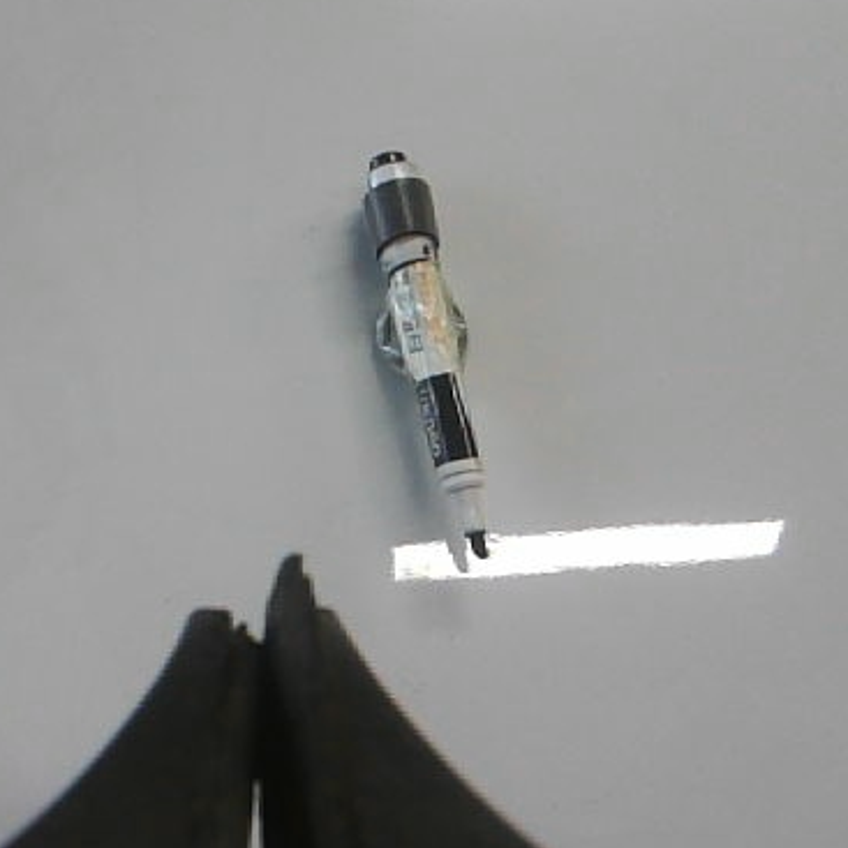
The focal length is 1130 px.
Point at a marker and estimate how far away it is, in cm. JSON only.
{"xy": [421, 326], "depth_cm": 36.1}
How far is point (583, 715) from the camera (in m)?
0.358
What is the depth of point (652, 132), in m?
0.396
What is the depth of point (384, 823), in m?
0.079
